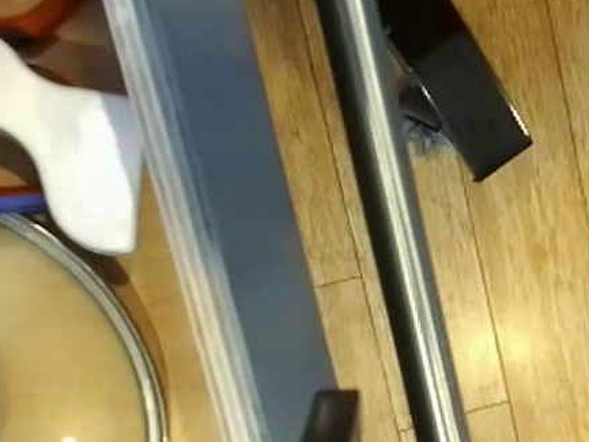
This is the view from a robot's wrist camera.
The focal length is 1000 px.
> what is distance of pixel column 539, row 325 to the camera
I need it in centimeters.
112.2 cm.
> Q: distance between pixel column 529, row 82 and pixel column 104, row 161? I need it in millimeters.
889 mm.
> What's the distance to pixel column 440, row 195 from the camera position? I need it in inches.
43.8 in.
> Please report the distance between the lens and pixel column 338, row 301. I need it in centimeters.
111.1 cm.
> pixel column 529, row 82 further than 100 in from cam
No.
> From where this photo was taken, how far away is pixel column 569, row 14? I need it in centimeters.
112.3 cm.
